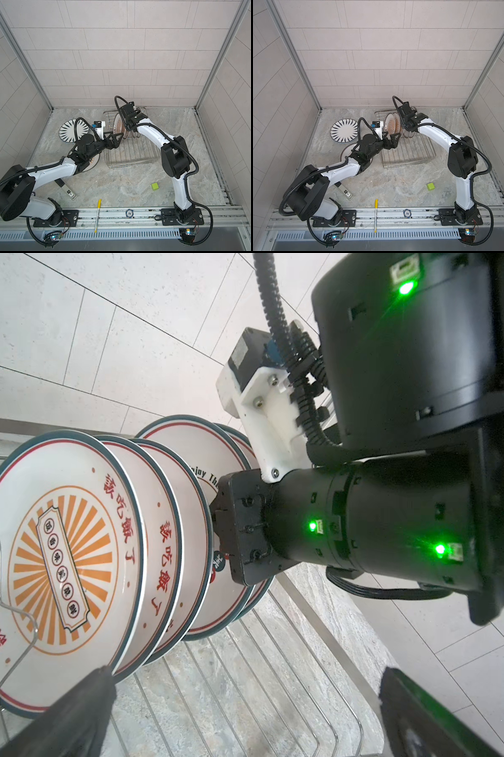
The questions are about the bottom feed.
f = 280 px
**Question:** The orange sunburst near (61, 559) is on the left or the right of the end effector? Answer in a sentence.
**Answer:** Horizontally, the orange sunburst near (61, 559) is offset from the gripper to the left.

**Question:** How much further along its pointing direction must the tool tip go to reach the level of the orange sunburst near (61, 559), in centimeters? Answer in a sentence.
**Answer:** Ignoring sideways offset, the orange sunburst near (61, 559) is ahead of the fingertips along the tool axis by 11.2 cm.

